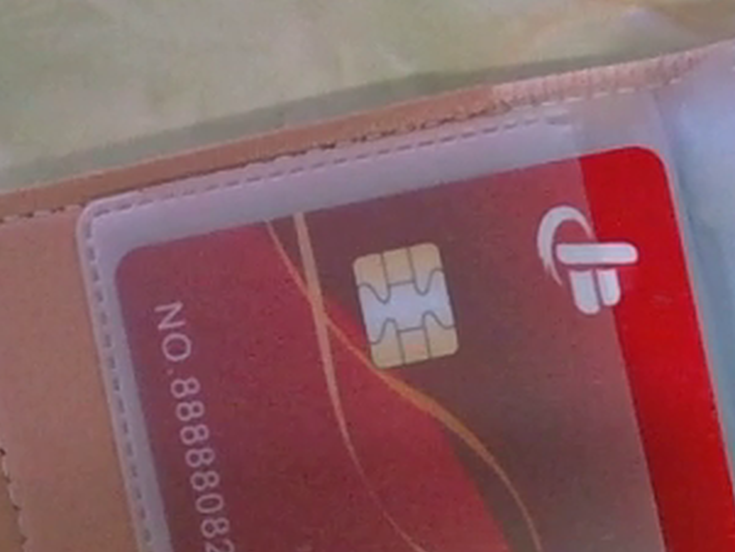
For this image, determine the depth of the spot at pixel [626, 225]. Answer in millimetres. around 94 millimetres
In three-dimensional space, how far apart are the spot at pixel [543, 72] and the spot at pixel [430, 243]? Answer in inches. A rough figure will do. around 1 inch
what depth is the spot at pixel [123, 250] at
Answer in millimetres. around 94 millimetres
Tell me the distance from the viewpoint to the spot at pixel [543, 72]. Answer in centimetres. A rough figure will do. around 11 centimetres
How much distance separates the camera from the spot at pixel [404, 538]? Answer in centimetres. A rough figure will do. around 9 centimetres
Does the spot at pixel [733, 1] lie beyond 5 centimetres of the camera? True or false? true
